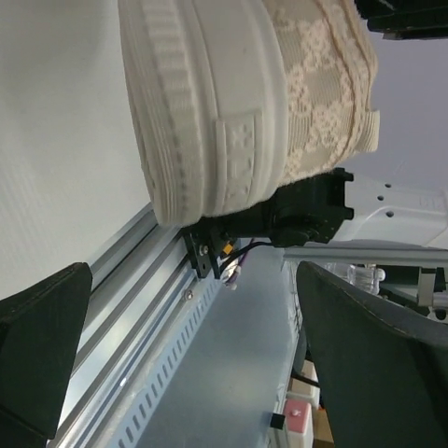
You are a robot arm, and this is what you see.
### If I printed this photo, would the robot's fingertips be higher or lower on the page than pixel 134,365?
higher

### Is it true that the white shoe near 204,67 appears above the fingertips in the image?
yes

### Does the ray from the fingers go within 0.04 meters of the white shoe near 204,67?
no

